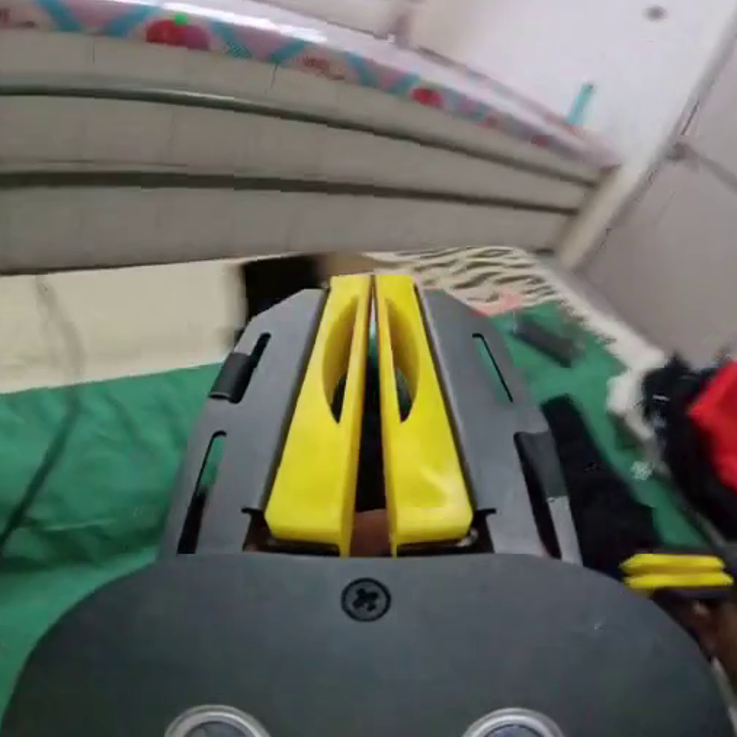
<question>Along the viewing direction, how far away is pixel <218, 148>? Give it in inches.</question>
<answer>37.3 inches</answer>
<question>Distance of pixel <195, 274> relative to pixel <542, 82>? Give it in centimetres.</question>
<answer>285.1 centimetres</answer>
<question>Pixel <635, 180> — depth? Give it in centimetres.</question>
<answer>198.6 centimetres</answer>
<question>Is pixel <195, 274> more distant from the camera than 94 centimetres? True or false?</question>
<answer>false</answer>
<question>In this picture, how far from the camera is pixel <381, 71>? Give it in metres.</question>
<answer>0.964 metres</answer>
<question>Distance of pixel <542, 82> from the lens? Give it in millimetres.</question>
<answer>2229 millimetres</answer>
